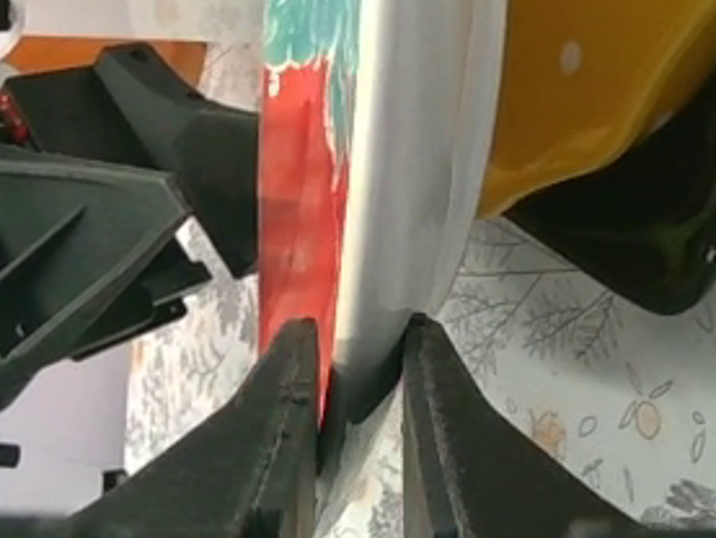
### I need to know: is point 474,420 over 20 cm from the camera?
No.

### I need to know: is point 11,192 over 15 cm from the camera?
Yes.

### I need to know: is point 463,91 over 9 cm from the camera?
Yes.

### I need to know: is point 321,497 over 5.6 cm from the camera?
Yes.

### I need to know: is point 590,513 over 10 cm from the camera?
No.

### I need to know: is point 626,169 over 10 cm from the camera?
Yes.

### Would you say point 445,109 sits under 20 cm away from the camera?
Yes.

